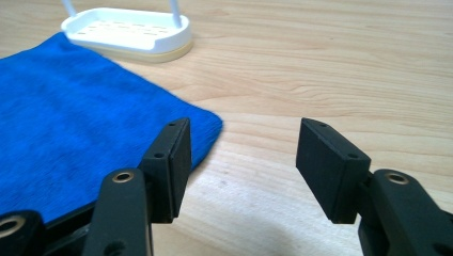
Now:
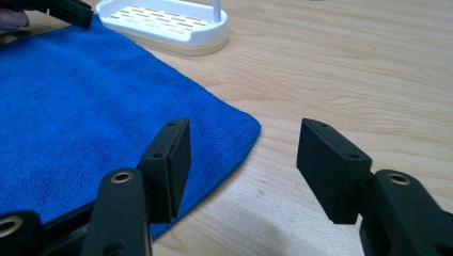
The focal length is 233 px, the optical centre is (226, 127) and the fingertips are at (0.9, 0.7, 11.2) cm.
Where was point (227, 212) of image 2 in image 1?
[191, 205]
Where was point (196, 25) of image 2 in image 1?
[160, 33]
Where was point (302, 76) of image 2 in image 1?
[263, 70]
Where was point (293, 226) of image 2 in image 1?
[253, 210]
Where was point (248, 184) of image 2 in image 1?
[211, 176]
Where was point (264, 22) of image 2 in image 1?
[227, 24]
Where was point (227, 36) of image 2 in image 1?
[191, 41]
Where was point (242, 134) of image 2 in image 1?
[203, 130]
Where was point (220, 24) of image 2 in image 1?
[182, 29]
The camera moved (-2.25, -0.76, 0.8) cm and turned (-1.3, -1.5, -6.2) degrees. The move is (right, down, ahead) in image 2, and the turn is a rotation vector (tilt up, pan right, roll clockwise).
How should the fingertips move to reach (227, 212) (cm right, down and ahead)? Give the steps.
Match in image 1: (191, 205)
Lens distortion: small
Without the rotation = (191, 205) rotated by (1.3, 1.5, 6.2) degrees = (190, 195)
Shift in x = 190 - 227 = -37 px
Pixels from centre = 190 - 226 = -36 px
Depth = (focal length · move right - pixels from centre · move ahead) / shift = (233 · (-2.25) - (-36) · 0.8) / (-37) = (-524.25 - (-28.8)) / (-37) = -495.45 / (-37) = 13.4 cm
Right of the camera = (x - centre x) · depth / focal length = (227 - 226) · 13.4 / 233 = 0.1 cm
Down from the camera = (y - centre y) · depth / focal length = (212 - 127) · 13.4 / 233 = 4.9 cm
Offset = (right, down, depth) - fingertips = (0.1, 4.9, 13.4) - (0.9, 0.7, 11.2) = (-0.8, 4.2, 2.2) cm
Between the fingers? no
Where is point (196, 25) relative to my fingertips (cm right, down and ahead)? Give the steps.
Match in image 1: (160, 33)
Lens distortion: small
Without the rotation = (160, 33) rotated by (1.3, 1.5, 6.2) degrees = (177, 21)
Shift in x = 177 - 196 = -19 px
Pixels from centre = 177 - 226 = -49 px
Depth = (focal length · move right - pixels from centre · move ahead) / shift = (233 · (-2.25) - (-49) · 0.8) / (-19) = (-524.25 - (-39.2)) / (-19) = -485.05 / (-19) = 25.5 cm
Right of the camera = (x - centre x) · depth / focal length = (196 - 226) · 25.5 / 233 = -3.3 cm
Down from the camera = (y - centre y) · depth / focal length = (25 - 127) · 25.5 / 233 = -11.2 cm
Offset = (right, down, depth) - fingertips = (-3.3, -11.2, 25.5) - (0.9, 0.7, 11.2) = (-4.2, -11.9, 14.3) cm
Between the fingers? no
